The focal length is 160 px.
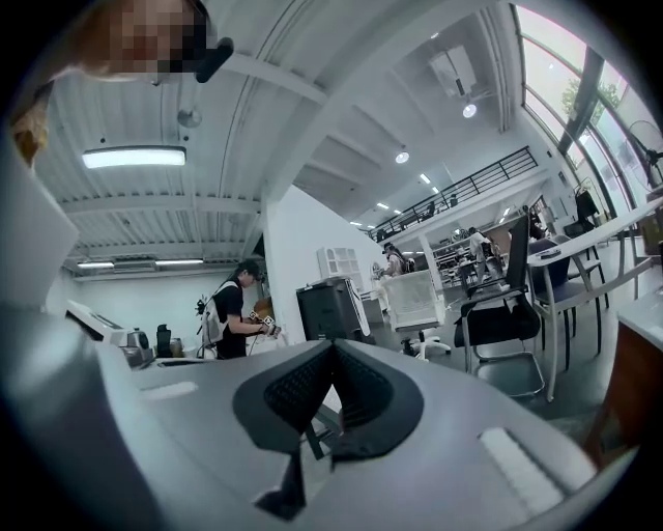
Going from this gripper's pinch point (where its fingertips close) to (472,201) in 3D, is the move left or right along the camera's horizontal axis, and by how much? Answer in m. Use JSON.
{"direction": "right", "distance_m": 4.532}

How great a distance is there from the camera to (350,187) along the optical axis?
6927 mm

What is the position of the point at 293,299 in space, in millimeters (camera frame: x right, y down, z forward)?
(-489, 445, 1826)

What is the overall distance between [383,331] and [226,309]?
2478mm

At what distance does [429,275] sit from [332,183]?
21.358 ft

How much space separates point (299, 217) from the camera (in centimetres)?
325.7

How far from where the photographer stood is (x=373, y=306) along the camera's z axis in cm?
333.7

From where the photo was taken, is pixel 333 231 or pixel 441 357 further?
pixel 333 231

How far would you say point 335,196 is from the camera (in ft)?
23.72

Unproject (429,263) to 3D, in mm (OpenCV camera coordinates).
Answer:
(3469, 57, 5178)

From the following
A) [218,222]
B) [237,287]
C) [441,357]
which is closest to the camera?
[237,287]

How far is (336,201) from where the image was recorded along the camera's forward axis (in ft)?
24.48

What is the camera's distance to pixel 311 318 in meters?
1.73

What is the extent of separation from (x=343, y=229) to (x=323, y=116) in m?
3.20

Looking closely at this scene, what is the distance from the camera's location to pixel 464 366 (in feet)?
2.87

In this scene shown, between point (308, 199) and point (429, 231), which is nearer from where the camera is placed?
point (308, 199)

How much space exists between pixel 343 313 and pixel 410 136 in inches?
248.15

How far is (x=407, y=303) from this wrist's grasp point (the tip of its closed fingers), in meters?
1.44

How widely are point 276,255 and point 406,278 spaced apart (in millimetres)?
1472

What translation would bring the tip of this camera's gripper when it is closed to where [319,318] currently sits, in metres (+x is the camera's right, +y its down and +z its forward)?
(-0.155, 0.574, 1.563)

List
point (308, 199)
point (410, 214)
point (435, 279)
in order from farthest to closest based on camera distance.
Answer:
point (410, 214) → point (435, 279) → point (308, 199)

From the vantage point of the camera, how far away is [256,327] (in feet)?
3.45

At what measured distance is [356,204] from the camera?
24.204ft

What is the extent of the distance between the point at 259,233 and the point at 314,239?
114.9 cm

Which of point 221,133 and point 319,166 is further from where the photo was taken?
point 319,166

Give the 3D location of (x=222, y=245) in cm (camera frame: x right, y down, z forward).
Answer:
(-272.4, -41.6, 331.6)

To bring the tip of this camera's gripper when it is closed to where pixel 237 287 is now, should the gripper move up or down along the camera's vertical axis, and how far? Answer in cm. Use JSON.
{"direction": "down", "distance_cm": 13.2}
